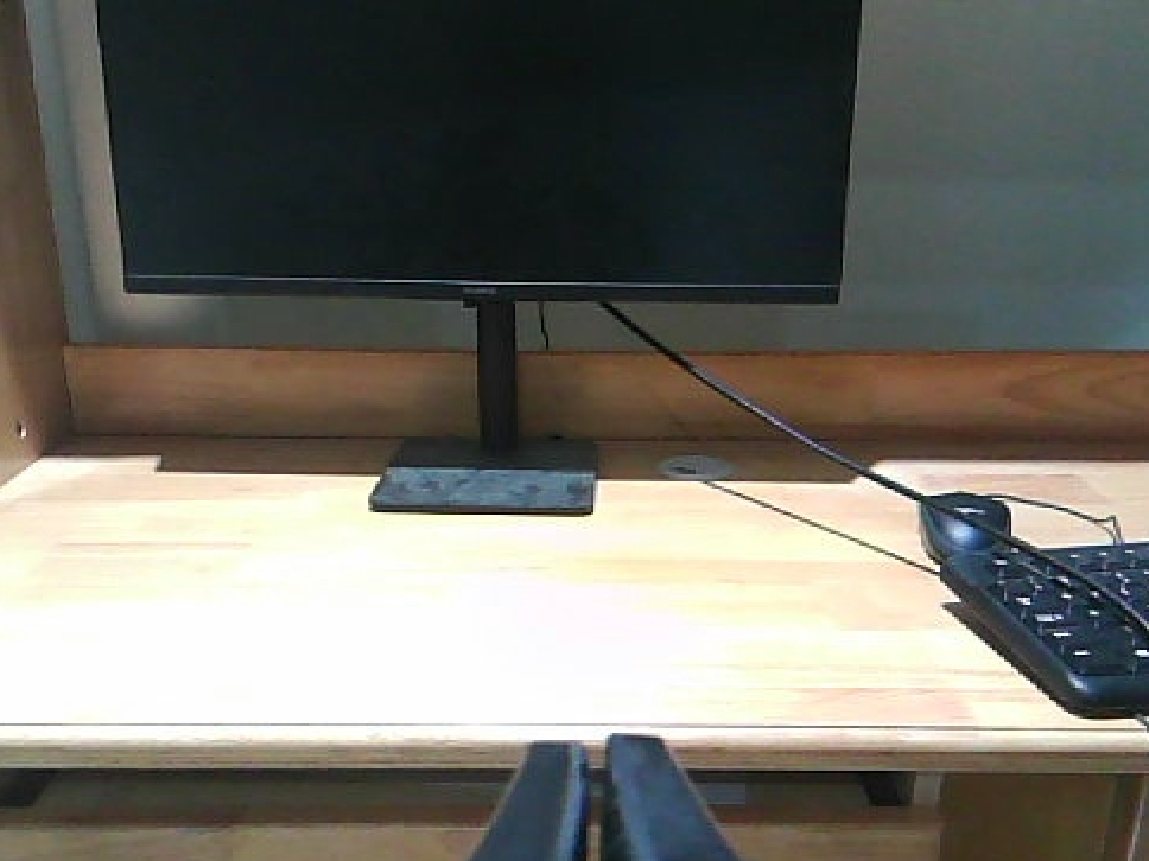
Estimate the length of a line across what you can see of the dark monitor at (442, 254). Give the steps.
True span: about 54.1 cm
Opposite edges: (122, 254), (843, 254)
Span in pixels = 843 - 122 = 721 px
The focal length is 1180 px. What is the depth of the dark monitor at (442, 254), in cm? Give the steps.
Depth = focal length * true span / span in pixels = 1180 * 54.1 / 721 = 88.5 cm
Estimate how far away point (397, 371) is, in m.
1.095
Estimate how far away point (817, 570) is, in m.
0.820
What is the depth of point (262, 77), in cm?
83.4
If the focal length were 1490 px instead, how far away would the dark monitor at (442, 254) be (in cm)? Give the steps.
Depth = focal length * true span / span in pixels = 1490 * 54.1 / 721 = 111.8 cm
